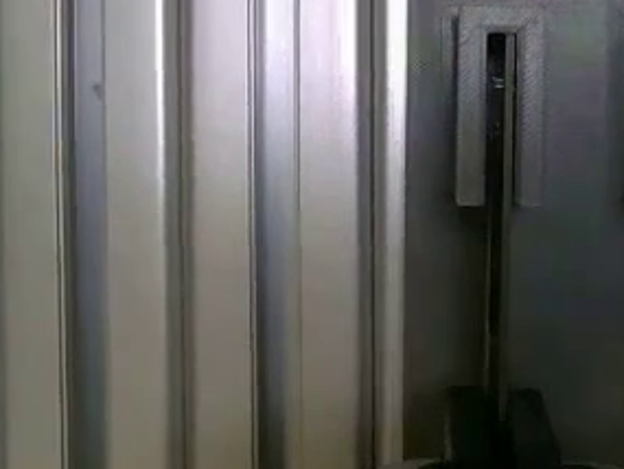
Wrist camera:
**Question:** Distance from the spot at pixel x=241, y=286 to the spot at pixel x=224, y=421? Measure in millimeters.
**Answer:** 29 mm.

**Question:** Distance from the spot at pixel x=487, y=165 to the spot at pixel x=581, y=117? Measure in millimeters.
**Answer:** 28 mm.

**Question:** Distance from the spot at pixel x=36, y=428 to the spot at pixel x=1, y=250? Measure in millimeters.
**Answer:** 38 mm.

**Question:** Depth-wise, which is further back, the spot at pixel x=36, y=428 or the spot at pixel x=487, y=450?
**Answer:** The spot at pixel x=36, y=428.

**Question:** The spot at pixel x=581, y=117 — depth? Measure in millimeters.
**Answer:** 163 mm.

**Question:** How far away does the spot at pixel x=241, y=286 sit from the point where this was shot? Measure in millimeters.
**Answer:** 185 mm.

